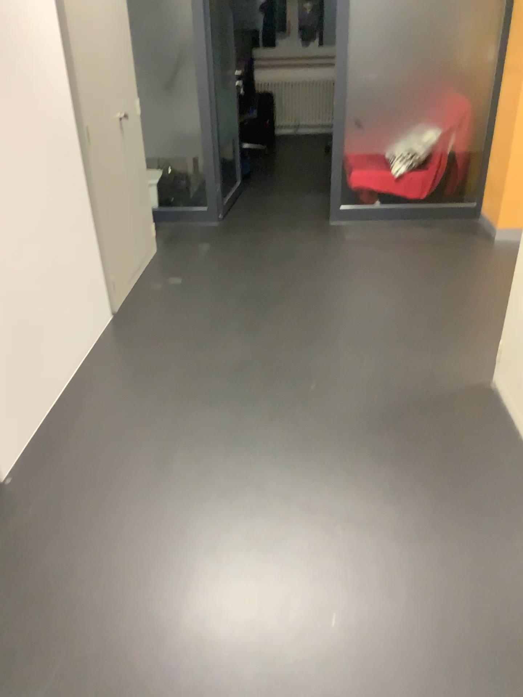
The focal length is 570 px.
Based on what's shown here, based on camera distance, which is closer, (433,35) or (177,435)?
(177,435)

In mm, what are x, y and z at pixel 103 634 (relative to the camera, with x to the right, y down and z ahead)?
(-419, 785, 1536)

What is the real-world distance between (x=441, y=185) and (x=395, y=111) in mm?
674

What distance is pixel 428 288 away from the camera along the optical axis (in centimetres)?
349

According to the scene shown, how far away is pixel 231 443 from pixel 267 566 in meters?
0.60

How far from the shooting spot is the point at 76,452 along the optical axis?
2.22 m

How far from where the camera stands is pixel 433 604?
1.59 metres

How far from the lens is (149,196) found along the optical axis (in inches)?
165

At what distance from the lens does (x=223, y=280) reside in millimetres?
3684

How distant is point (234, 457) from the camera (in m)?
2.17

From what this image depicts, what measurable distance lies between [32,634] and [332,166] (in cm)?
386

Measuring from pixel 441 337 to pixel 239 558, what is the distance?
5.53 ft

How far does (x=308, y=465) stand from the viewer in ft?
6.93

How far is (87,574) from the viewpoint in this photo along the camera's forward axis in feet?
5.61

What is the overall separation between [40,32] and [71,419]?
5.22ft

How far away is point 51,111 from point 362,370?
1783mm

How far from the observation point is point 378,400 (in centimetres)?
247

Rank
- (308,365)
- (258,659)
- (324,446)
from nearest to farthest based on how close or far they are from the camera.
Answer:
(258,659), (324,446), (308,365)

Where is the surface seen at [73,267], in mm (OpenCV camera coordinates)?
(-875, -347, 2693)

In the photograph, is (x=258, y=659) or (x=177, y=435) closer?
(x=258, y=659)

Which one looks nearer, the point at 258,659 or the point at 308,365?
the point at 258,659

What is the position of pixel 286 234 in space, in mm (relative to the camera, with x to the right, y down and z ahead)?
(201, -836, 4500)

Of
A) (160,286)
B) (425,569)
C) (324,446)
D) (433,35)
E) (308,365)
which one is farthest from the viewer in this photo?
(433,35)
